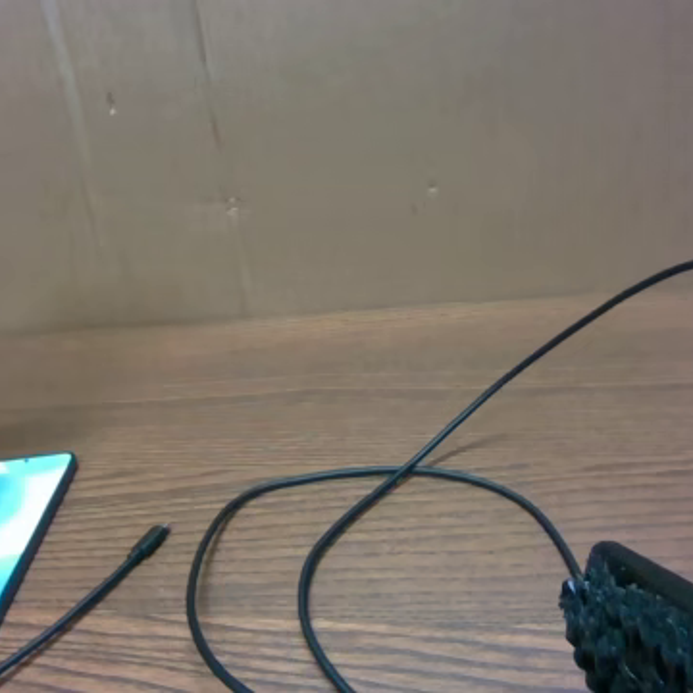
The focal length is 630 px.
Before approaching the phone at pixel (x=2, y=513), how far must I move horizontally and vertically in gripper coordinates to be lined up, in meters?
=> Left by 0.183 m / down by 0.197 m
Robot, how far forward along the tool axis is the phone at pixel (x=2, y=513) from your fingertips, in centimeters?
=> 24.9 cm
